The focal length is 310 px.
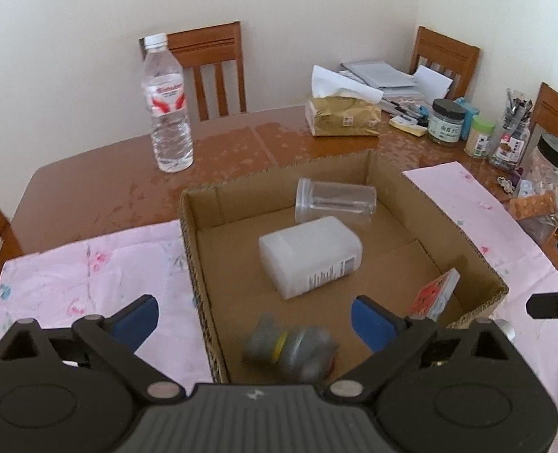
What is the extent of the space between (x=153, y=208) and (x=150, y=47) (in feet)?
0.769

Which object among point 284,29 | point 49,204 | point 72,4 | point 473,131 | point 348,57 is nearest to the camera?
point 49,204

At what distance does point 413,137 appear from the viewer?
56.8 centimetres

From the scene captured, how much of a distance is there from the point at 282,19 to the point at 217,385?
1.347 metres

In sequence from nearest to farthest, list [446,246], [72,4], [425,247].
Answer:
1. [446,246]
2. [425,247]
3. [72,4]

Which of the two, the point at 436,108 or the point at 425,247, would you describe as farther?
the point at 436,108

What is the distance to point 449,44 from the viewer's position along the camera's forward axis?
1.074m

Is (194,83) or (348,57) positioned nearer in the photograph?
(194,83)

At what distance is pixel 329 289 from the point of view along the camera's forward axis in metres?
0.297

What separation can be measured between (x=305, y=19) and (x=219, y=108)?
1.778 ft

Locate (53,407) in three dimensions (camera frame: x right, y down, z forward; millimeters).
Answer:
(-45, 37, 42)

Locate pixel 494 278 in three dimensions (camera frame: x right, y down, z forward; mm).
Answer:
(197, 46, 230)

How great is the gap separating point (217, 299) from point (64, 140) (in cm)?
121.0

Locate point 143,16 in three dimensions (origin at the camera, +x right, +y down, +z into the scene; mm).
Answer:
(-486, -785, 873)

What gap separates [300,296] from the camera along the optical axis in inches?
11.42

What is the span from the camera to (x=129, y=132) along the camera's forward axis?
45.35 inches

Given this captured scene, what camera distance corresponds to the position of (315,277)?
278mm

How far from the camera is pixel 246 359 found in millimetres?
220

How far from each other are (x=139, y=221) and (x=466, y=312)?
1.380 feet

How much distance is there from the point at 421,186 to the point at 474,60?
1.035 m

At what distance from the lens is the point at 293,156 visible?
0.507m

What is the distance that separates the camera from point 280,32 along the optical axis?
1.111 m

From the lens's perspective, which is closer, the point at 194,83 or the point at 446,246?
the point at 446,246
